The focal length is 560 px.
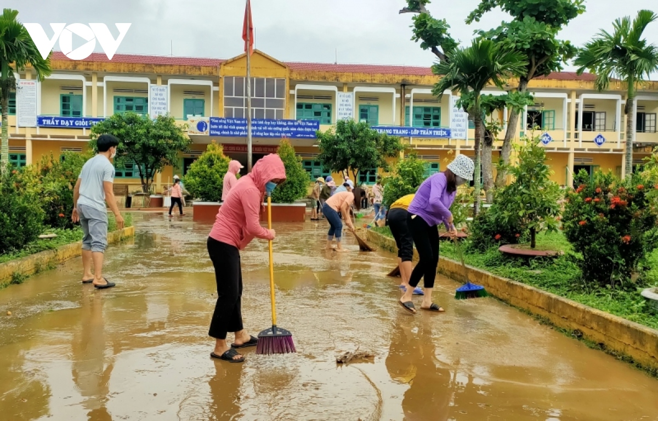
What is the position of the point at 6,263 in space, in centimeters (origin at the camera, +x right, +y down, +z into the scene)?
(-350, 57, 607)

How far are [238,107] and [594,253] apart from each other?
25162 millimetres

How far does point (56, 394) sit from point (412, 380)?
2.07m

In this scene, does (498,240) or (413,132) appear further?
(413,132)

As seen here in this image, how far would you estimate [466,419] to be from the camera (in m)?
2.92

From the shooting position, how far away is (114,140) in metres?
5.73

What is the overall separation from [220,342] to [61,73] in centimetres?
2867

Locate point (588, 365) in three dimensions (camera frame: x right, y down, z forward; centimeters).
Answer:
(180, 107, 386)

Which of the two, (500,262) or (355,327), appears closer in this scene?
(355,327)

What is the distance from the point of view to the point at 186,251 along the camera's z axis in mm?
9438

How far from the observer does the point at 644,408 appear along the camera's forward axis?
123 inches

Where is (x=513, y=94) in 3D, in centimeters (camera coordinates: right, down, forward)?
(378, -238, 1145)

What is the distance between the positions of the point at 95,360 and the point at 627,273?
4.51m

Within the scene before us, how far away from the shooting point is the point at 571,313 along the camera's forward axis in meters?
4.66

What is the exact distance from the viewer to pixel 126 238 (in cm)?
1110

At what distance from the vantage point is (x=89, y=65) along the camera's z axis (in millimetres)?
27906

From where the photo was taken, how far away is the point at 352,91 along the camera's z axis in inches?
1191

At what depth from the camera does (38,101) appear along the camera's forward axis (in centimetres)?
2781

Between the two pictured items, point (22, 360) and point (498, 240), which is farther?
point (498, 240)

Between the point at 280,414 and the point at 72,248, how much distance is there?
6.35 metres

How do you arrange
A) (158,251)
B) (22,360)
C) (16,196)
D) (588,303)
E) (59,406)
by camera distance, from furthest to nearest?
(158,251) > (16,196) > (588,303) > (22,360) > (59,406)

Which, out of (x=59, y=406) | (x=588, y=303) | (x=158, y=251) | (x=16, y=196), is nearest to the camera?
(x=59, y=406)

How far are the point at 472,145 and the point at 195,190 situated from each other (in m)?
17.9
